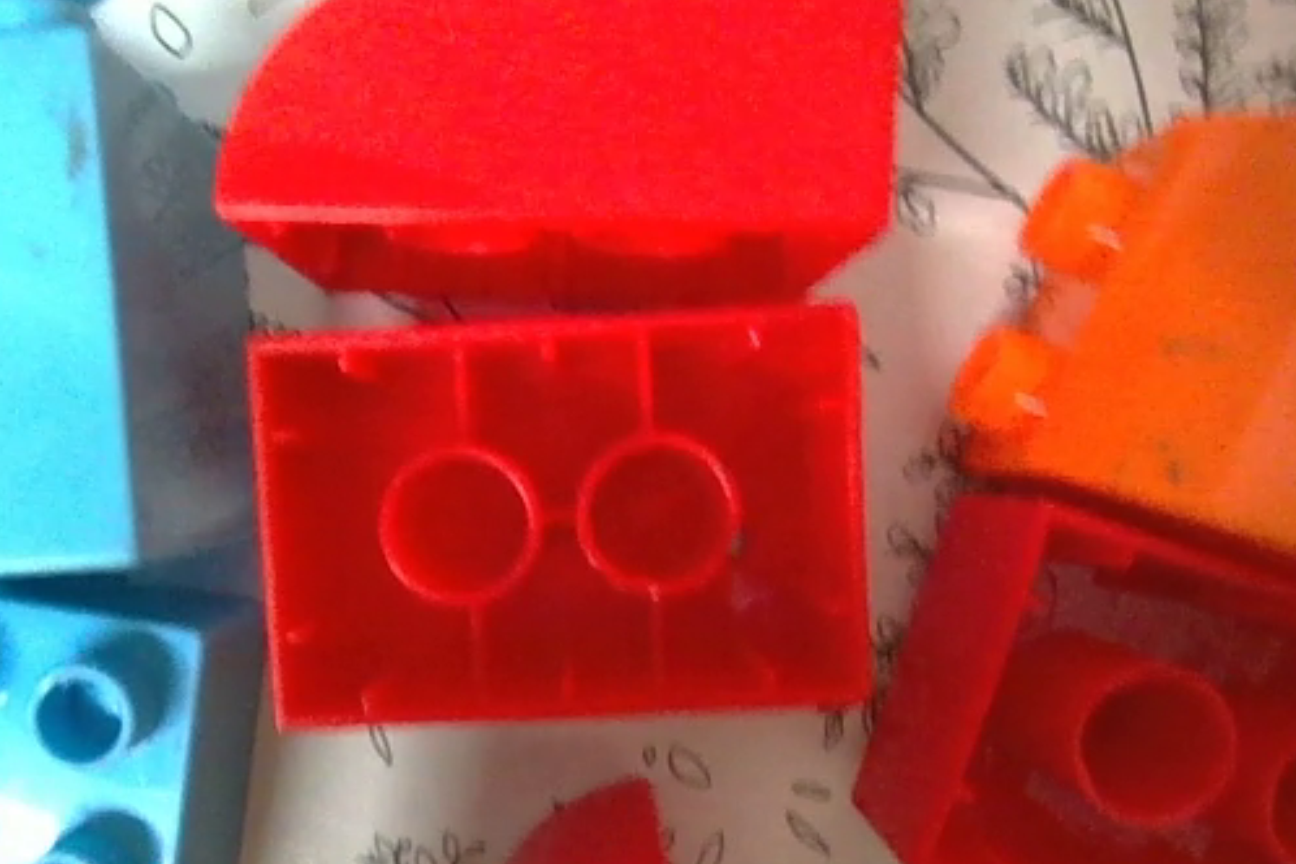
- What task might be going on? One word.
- Sorting
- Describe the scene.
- Several plastic toy bricks in red, blue and orange lie close together on a pale surface printed with dark leaves and stems. A red brick near the middle is upside down, showing two round tubes inside. Many of the other pieces are cut off by the edges of the photo.
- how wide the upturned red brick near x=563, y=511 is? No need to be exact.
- The upturned red brick near x=563, y=511 has a width of 31mm.
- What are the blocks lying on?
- They are lying on a pale surface with a dark leafy pattern.
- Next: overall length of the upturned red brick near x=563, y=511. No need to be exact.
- At full length, the upturned red brick near x=563, y=511 measures close to 47mm.
